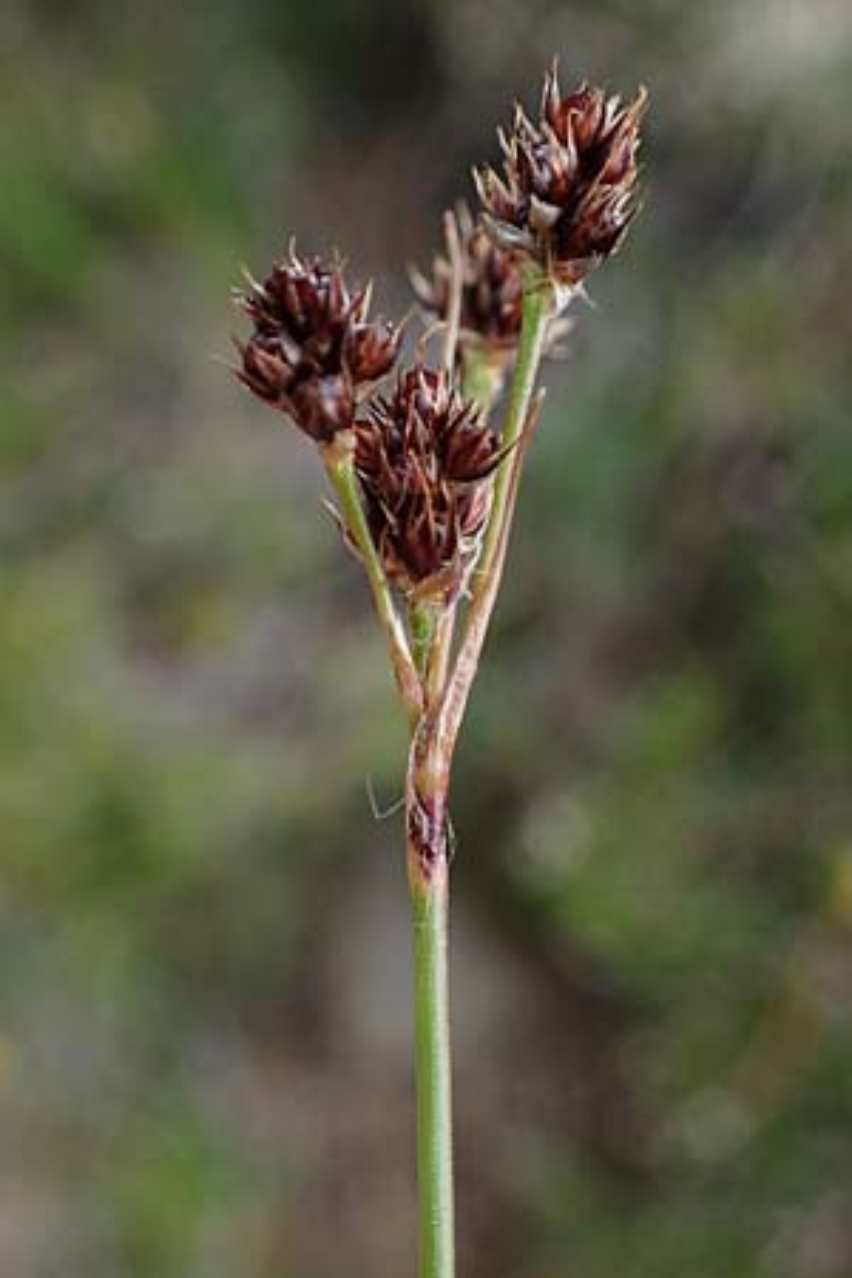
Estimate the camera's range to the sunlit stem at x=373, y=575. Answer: The image puts the sunlit stem at x=373, y=575 at a depth of 113 millimetres.
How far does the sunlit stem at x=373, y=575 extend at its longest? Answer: Along its longest axis, the sunlit stem at x=373, y=575 measures 11 millimetres.
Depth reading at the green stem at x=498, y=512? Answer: The green stem at x=498, y=512 appears at a camera distance of 115 millimetres.
